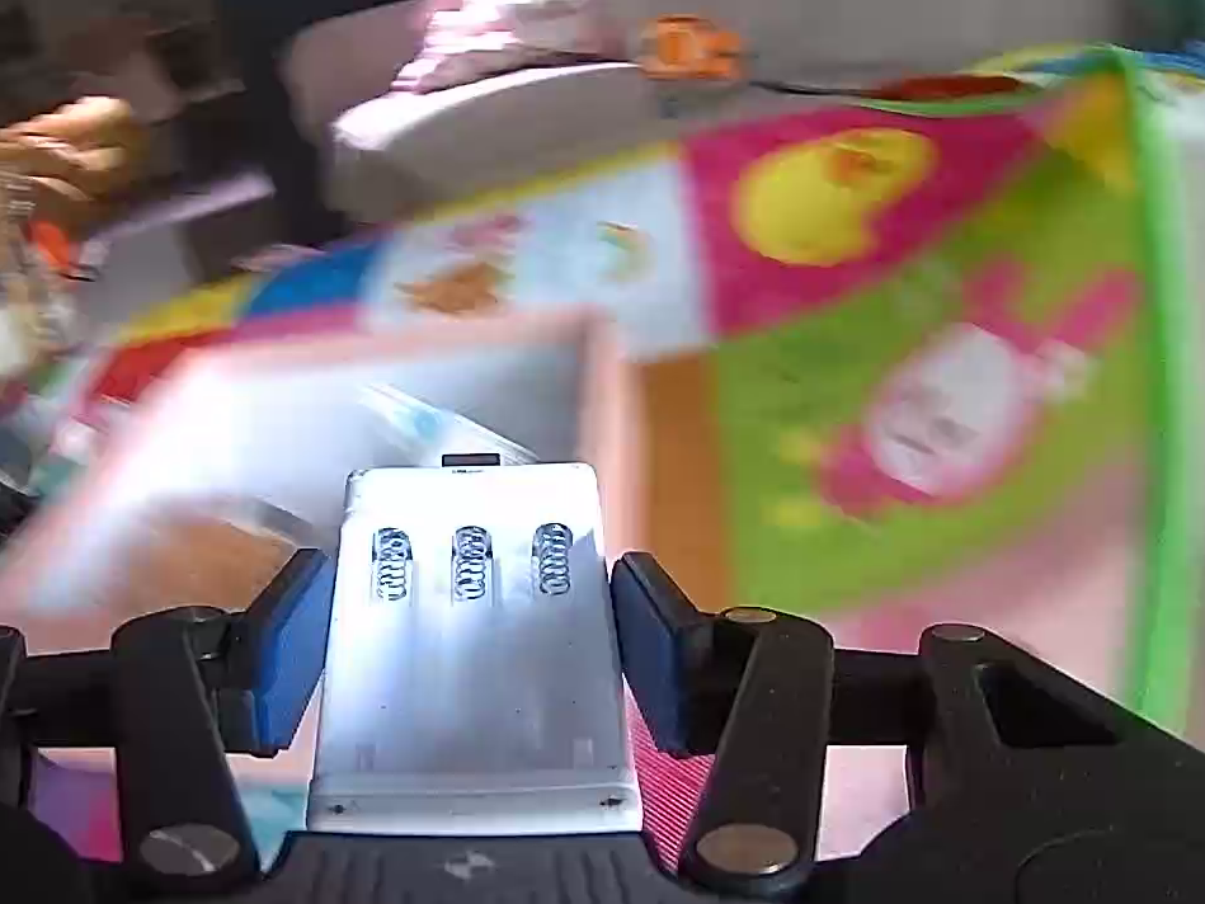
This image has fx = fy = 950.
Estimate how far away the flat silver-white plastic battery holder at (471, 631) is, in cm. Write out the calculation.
True size ≈ 3.6 cm
Edges: (326, 654), (614, 647)
Apparent size = sqrt((614 - 326)^2 + (654 - 647)^2) = 288 px
Depth = focal length * true size / apparent size = 950 * 3.6 / 288 = 11.9 cm
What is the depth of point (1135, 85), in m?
0.284
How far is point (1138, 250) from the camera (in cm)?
24.7
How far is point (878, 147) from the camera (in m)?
0.496
